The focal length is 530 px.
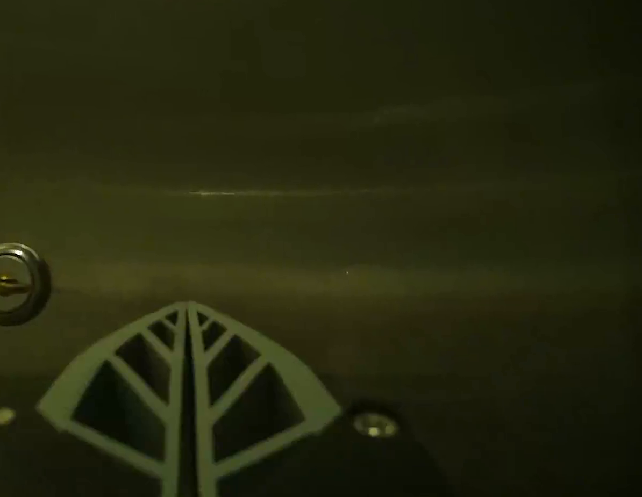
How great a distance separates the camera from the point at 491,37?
176mm

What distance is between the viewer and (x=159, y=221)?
14.1 cm

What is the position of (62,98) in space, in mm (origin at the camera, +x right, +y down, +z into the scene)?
(-73, -42, 136)

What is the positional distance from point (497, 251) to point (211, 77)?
0.100m

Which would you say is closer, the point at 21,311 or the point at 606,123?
the point at 21,311

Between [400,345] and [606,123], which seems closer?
[400,345]

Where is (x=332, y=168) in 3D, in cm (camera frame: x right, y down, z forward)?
(0.4, -2.3, 15.6)

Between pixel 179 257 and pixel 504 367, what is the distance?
3.89 inches

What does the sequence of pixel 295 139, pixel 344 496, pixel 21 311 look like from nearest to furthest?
pixel 344 496
pixel 21 311
pixel 295 139

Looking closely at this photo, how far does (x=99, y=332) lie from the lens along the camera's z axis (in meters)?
0.134

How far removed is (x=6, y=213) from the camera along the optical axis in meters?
0.129

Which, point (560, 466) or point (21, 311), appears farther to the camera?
point (560, 466)

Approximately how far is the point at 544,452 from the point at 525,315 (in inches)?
1.61

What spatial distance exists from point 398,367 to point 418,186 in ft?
0.171

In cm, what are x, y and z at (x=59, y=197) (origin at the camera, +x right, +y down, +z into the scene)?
(-7.1, -1.3, 13.4)

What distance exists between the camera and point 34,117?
0.437ft

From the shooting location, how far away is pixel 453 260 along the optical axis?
0.535 ft

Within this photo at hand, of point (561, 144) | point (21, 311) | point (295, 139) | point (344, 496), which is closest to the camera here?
point (344, 496)

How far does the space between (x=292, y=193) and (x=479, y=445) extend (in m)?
0.089

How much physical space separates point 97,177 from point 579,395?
0.157 metres

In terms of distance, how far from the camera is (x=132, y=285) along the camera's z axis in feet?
0.450

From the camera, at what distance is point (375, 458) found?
0.273 ft

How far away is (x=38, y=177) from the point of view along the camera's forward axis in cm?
13.2
